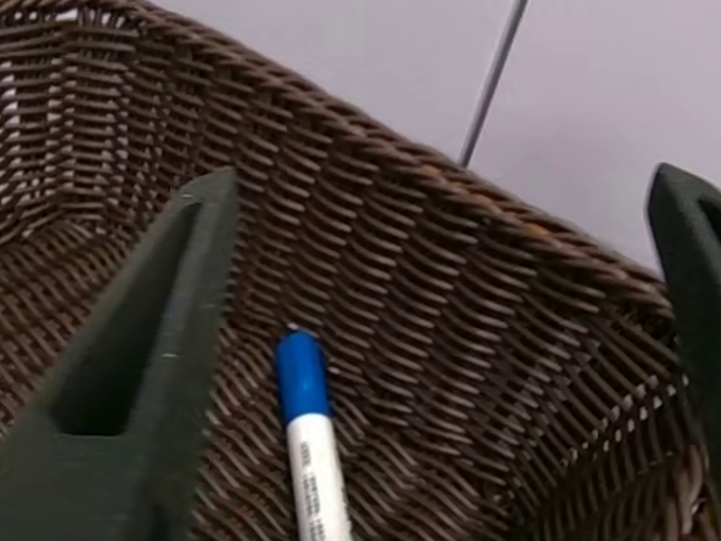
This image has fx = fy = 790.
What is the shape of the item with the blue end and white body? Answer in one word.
Cylindrical
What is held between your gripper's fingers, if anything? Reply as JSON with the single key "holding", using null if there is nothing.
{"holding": null}
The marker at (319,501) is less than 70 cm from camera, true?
yes
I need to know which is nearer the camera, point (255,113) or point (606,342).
point (606,342)
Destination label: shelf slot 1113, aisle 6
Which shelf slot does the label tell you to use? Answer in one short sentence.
The label says to use shelf slot 1113.
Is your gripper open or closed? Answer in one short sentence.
My gripper is open.
